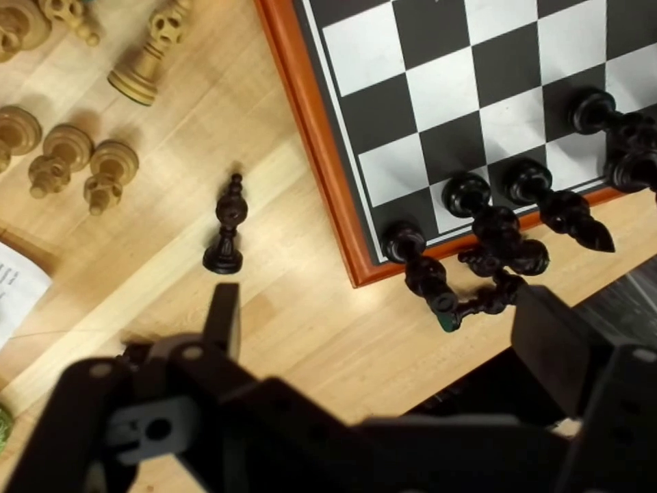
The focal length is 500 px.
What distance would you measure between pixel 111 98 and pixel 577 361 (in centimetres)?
27.3

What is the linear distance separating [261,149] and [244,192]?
0.033 metres

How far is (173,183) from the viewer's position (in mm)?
323

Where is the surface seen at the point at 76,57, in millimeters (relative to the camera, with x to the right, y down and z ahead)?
(-143, -107, 273)

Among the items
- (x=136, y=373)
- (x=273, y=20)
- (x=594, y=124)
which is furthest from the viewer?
(x=594, y=124)

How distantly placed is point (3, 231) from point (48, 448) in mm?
295

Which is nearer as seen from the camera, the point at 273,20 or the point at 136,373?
the point at 136,373

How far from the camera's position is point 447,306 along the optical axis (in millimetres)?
314

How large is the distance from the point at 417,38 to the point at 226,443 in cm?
25.8

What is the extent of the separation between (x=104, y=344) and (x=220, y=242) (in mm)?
139

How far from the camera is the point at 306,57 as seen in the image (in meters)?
0.282

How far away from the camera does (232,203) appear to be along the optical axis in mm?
321

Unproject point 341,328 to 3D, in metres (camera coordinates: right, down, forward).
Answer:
(0.010, 0.068, 0.416)

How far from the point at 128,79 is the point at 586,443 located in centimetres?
26.1

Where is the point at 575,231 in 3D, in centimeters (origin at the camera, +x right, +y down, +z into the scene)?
(13.8, -0.8, 29.5)

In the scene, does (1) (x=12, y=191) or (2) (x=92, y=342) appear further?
(2) (x=92, y=342)

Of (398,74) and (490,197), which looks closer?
(398,74)

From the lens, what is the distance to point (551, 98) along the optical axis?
0.324 meters

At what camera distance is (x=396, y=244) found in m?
0.345

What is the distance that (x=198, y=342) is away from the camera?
117mm

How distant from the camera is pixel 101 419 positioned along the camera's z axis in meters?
0.088

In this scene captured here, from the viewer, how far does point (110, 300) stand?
361 millimetres

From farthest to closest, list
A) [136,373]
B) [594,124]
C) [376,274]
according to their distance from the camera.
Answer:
[376,274], [594,124], [136,373]
